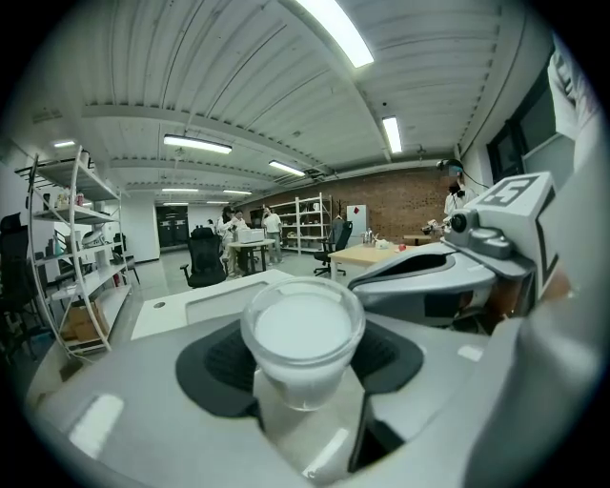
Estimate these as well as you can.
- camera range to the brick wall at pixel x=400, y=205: 2.59 m
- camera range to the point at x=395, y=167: 2.38 m
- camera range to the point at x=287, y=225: 3.93 m
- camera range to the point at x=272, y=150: 2.01 m
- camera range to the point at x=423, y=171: 2.21 m
